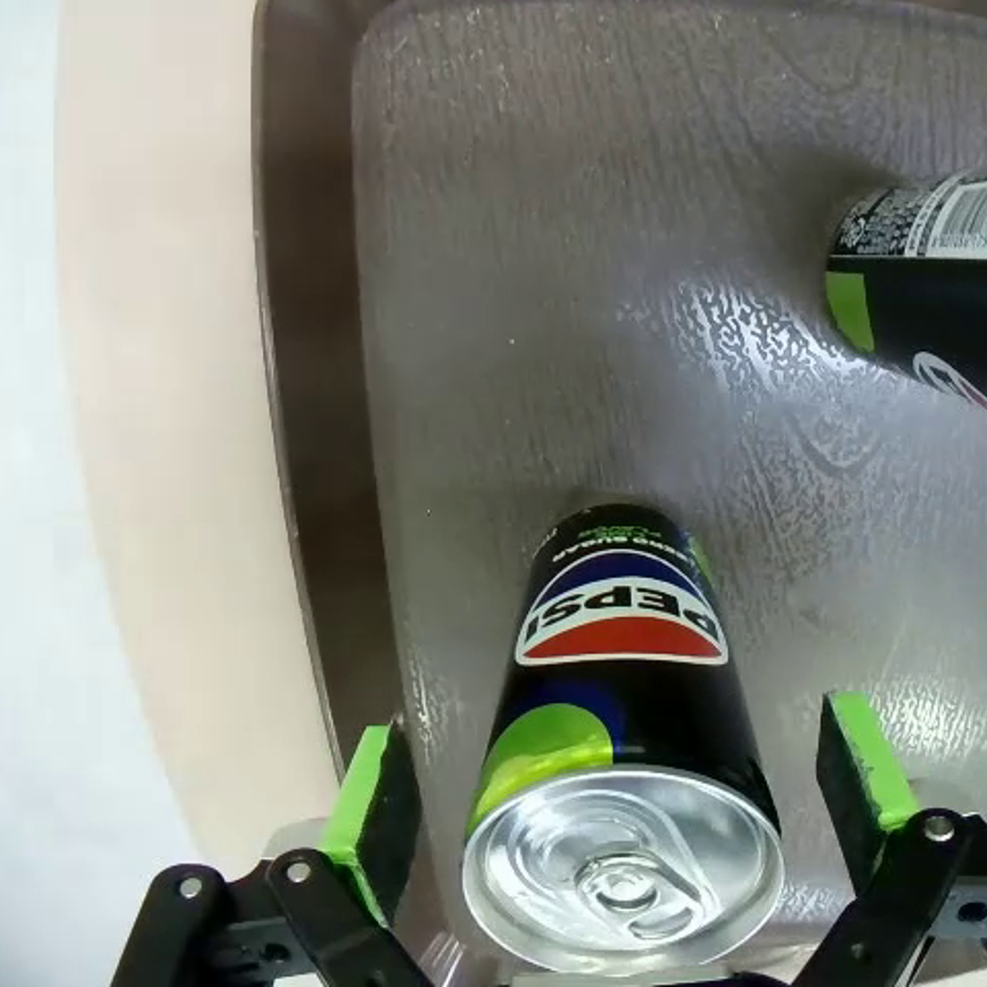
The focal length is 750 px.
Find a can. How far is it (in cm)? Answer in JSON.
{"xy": [624, 833], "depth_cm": 10.6}
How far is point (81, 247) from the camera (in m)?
0.188
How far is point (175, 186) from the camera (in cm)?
18.2
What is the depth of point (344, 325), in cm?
19.1
